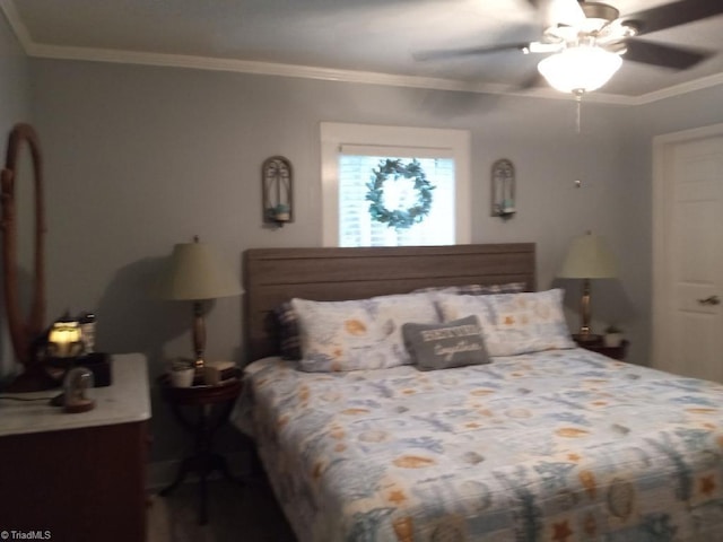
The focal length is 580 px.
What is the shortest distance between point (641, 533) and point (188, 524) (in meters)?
2.00

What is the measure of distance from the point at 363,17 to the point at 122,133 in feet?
4.76

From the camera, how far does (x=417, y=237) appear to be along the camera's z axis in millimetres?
3746

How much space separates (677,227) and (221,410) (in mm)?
3376

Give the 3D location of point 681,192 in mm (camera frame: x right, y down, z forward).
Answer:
(2278, -559, 4133)

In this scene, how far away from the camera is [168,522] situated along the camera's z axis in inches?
110

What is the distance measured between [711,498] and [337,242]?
2.28 m

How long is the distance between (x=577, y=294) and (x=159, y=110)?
3016 millimetres

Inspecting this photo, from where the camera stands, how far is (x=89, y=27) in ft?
8.93

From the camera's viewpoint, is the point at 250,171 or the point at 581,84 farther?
the point at 250,171

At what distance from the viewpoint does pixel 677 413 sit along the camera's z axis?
214 centimetres

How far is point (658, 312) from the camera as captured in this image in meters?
4.30

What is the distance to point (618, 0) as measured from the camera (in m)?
2.41

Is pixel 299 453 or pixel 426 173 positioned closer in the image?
pixel 299 453

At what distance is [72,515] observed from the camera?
1.79 m

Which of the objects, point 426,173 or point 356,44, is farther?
point 426,173

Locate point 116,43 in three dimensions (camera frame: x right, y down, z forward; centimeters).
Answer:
(-124, -115, 294)

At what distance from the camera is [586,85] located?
230cm

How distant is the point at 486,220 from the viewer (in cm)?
390

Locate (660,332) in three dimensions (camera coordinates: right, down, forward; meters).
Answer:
(2.21, 0.46, 4.30)

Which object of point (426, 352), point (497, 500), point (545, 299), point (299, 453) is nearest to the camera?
point (497, 500)

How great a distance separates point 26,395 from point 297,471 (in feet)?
3.25

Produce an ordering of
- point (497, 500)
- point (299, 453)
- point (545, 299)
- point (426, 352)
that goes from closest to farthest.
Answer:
point (497, 500) < point (299, 453) < point (426, 352) < point (545, 299)
